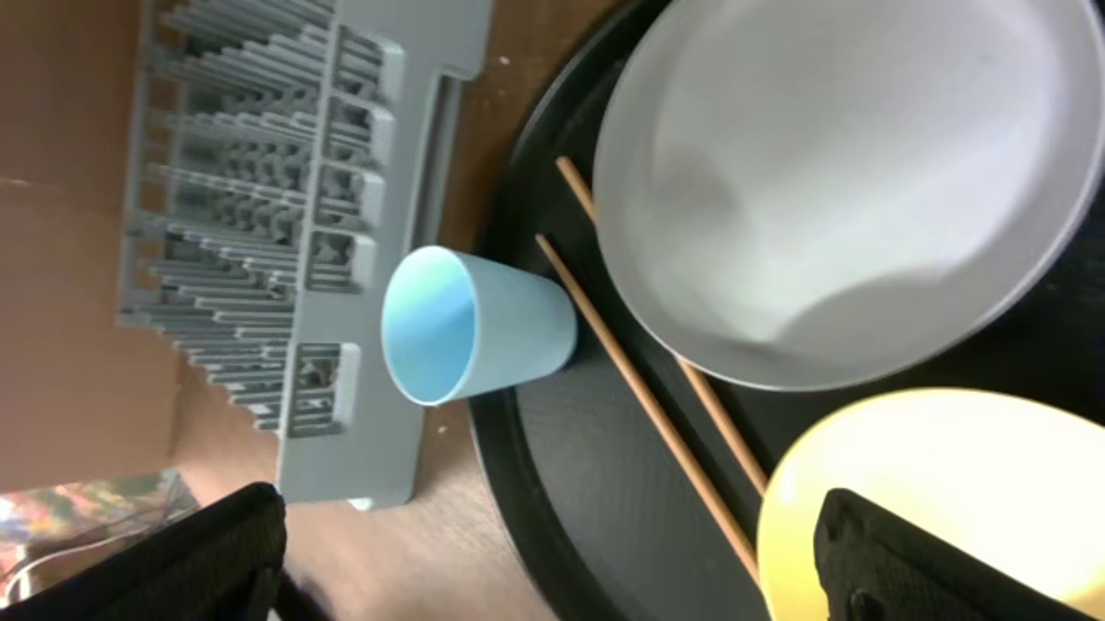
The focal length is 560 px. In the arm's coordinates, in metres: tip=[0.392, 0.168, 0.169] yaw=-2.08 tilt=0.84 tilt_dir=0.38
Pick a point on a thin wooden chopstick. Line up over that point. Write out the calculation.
Thin wooden chopstick: at (738, 447)
Going straight down, the gripper lands at: (793, 431)
Gap right in the image ≈ -0.038 m
Gap up in the image ≈ -0.016 m
Image right, in the arm's axes = (cos(yaw), sin(yaw)) = (cos(-2.08), sin(-2.08)) = (-0.487, -0.873)
Image up, in the arm's axes = (-sin(yaw), cos(yaw)) = (0.873, -0.487)
Move = gap right × image right + gap up × image up = -0.038 × (-0.487, -0.873) + (-0.016) × (0.873, -0.487) = (0.005, 0.041) m
New position = tip + move = (0.392, 0.168) + (0.005, 0.041) = (0.397, 0.209) m
Distance to move = √(0.005² + 0.041²) = 0.041 m
Lined up to begin with (within 0.02 m)? 0.041 ≥ 0.02, so no
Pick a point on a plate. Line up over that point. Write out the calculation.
Plate: at (850, 156)
Going straight down, the gripper lands at: (793, 431)
Gap right in the image ≈ 0.010 m
Gap up in the image ≈ 0.104 m
Image right, in the arm's axes = (cos(yaw), sin(yaw)) = (cos(-2.08), sin(-2.08)) = (-0.487, -0.873)
Image up, in the arm's axes = (-sin(yaw), cos(yaw)) = (0.873, -0.487)
Move = gap right × image right + gap up × image up = 0.010 × (-0.487, -0.873) + 0.104 × (0.873, -0.487) = (0.086, -0.059) m
New position = tip + move = (0.392, 0.168) + (0.086, -0.059) = (0.478, 0.109) m
Distance to move = √(0.086² + (-0.059)²) = 0.104 m
Lined up to begin with (within 0.02 m)? 0.104 ≥ 0.02, so no
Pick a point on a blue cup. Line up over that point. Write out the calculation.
Blue cup: at (477, 328)
Going straight down, the gripper lands at: (793, 431)
Gap right in the image ≈ -0.122 m
Gap up in the image ≈ 0.036 m
Image right, in the arm's axes = (cos(yaw), sin(yaw)) = (cos(-2.08), sin(-2.08)) = (-0.487, -0.873)
Image up, in the arm's axes = (-sin(yaw), cos(yaw)) = (0.873, -0.487)
Move = gap right × image right + gap up × image up = -0.122 × (-0.487, -0.873) + 0.036 × (0.873, -0.487) = (0.091, 0.089) m
New position = tip + move = (0.392, 0.168) + (0.091, 0.089) = (0.483, 0.257) m
Distance to move = √(0.091² + 0.089²) = 0.127 m
Lined up to begin with (within 0.02 m)? 0.127 ≥ 0.02, so no
